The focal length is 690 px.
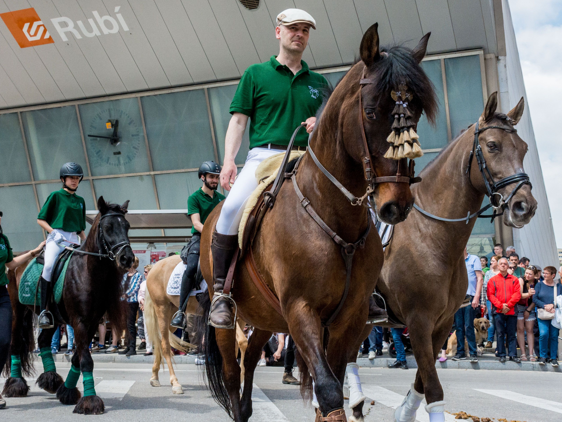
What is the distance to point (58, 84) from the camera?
2615cm

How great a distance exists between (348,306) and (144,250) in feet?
56.7

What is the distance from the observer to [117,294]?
856cm

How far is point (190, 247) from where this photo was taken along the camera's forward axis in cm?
871

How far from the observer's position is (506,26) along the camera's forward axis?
24.3 metres

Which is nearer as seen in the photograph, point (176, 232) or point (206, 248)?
point (206, 248)

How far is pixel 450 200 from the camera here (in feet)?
18.5

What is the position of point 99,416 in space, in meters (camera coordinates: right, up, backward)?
(-1.93, -2.19, -7.39)

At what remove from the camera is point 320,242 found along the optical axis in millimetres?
4017

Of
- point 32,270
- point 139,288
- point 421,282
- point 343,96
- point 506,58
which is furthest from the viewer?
point 506,58

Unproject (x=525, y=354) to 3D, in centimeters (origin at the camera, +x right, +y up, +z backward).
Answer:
(540, -316, -1479)

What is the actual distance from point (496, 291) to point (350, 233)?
1069cm

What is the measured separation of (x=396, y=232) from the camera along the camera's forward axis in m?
5.74

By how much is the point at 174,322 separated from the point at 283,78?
162 inches

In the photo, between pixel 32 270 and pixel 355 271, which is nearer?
pixel 355 271

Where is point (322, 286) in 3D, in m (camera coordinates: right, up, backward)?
(0.24, -0.44, -3.99)

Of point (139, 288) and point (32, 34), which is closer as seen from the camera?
point (139, 288)

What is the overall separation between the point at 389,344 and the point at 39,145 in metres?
17.6

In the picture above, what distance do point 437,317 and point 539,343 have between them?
975 cm

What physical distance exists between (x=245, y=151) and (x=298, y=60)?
18911 millimetres

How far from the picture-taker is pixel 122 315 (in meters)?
8.69

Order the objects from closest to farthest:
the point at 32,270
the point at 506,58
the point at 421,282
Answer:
the point at 421,282, the point at 32,270, the point at 506,58

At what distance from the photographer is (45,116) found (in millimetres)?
27258
